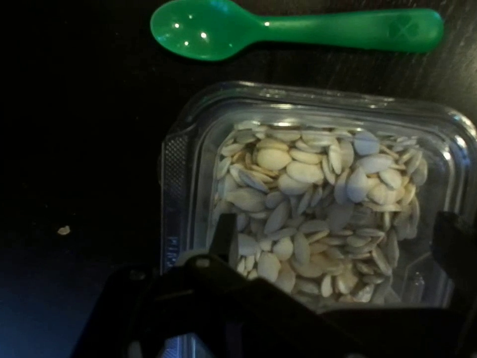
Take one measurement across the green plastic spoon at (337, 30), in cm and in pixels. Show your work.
Physical size ≈ 16.0 cm
Edge pixels: (151, 30), (442, 30)
Size in the image = 442 - 151 = 291 px
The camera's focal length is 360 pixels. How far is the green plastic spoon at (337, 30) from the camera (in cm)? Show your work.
Depth = focal length · physical size / size in the image = 360 · 16.0 / 291 = 19.8 cm
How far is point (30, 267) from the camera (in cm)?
25.6
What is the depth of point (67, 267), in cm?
25.6
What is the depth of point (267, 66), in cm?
21.4
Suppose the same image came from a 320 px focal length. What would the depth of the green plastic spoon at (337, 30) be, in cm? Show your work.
Depth = focal length · physical size / size in the image = 320 · 16.0 / 291 = 17.6 cm
